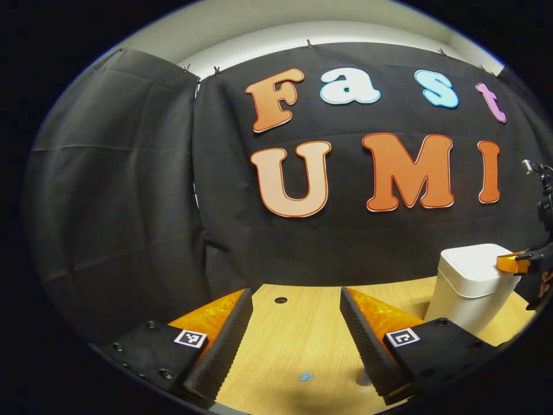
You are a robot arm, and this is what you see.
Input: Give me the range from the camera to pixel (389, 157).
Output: 54.7 cm
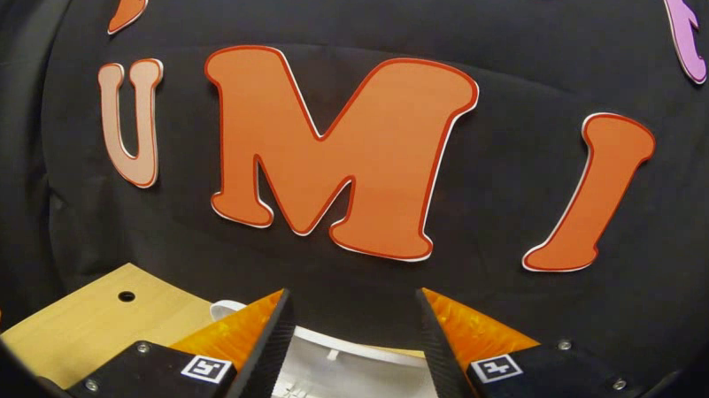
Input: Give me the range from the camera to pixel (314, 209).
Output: 36.6 cm
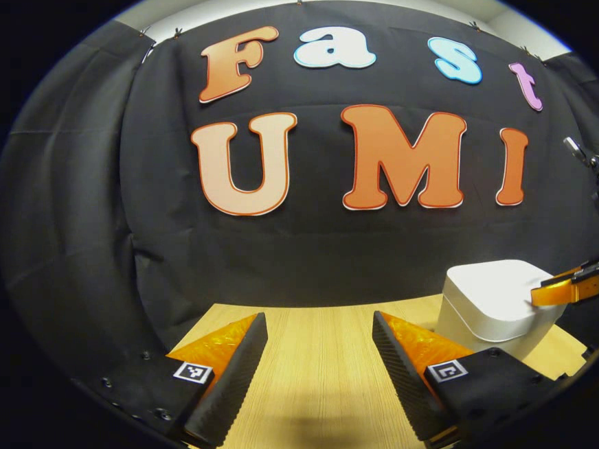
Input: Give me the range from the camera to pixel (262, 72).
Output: 46.8 cm
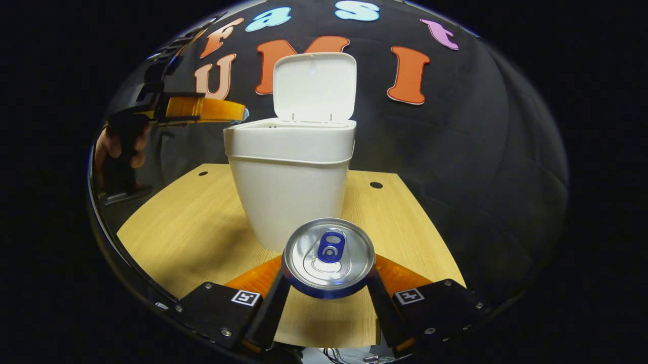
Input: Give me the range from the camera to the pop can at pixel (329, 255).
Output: 9.5 cm
